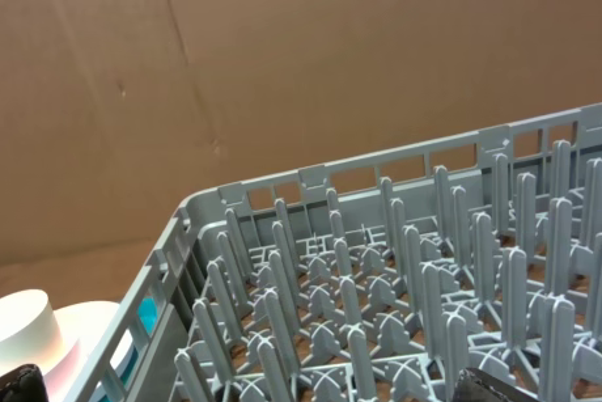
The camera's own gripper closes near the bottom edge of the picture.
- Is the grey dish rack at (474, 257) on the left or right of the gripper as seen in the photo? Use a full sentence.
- The grey dish rack at (474, 257) is positioned to the gripper's right.
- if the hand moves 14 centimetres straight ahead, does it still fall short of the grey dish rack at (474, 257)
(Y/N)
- Y
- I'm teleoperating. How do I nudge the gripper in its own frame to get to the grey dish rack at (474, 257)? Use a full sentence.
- In the end effector's own frame, reaching the grey dish rack at (474, 257) takes a move of 18.0 centimetres to the right, 8.7 centimetres down and 23.0 centimetres forward.
